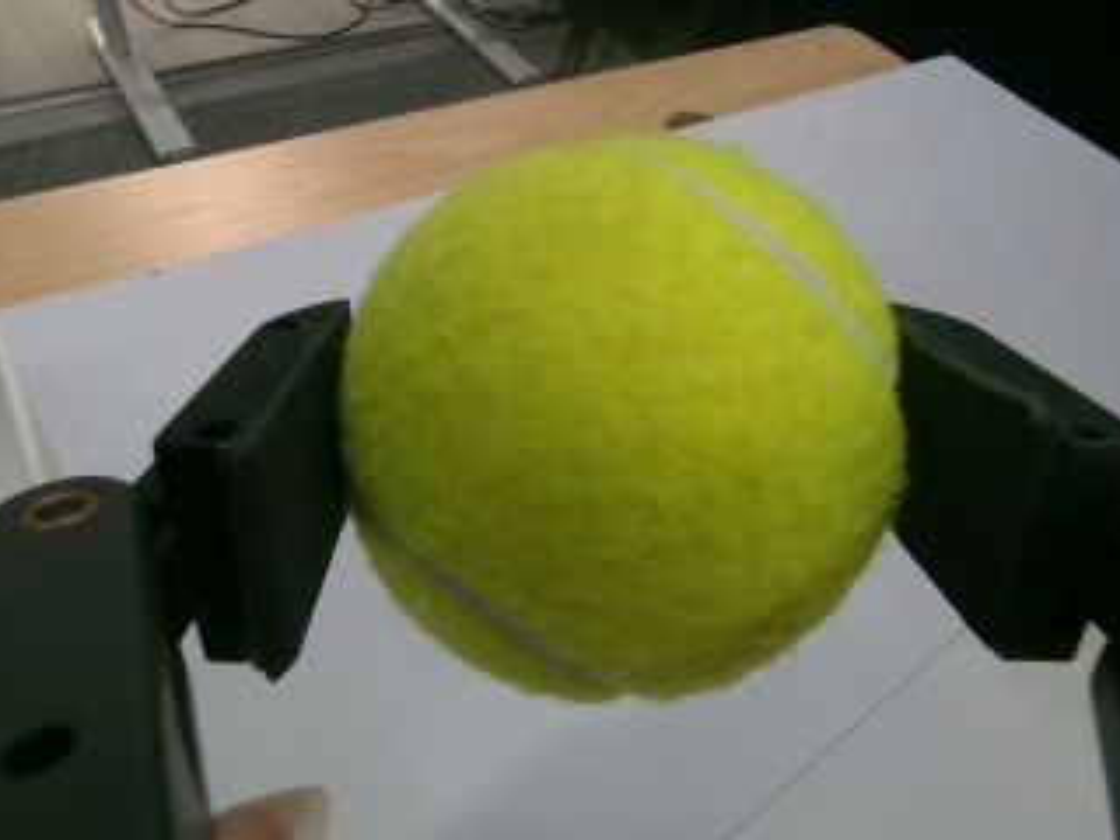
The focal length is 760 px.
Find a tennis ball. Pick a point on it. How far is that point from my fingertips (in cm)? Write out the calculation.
Where the fingertips would meet: at (593, 387), depth: about 10.8 cm
Tennis ball: at (624, 435), depth: about 7.6 cm
Ahead = object depth - fingertip depth = 7.6 - 10.8 = -3.2 cm
Right of the fingertips: about 0.2 cm
Down from the fingertips: about 0.6 cm
Total distance = sqrt(ahead^2 + right^2 + down^2) = sqrt((-3.2)^2 + 0.2^2 + 0.6^2) = 3.3 cm
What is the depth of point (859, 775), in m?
0.238
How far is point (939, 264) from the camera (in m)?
0.422
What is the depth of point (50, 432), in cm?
26.9
